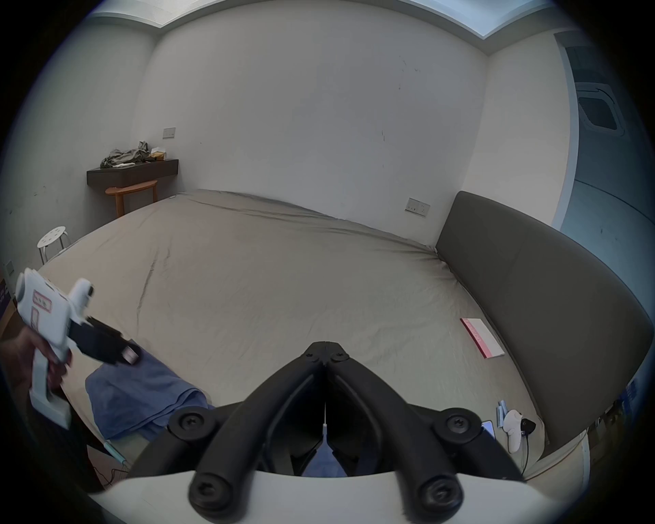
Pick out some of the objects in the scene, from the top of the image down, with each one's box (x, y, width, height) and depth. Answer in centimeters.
- white wall socket: [405, 198, 25, 19]; 127.7 cm
- pink and white box: [461, 318, 44, 41]; 53.5 cm

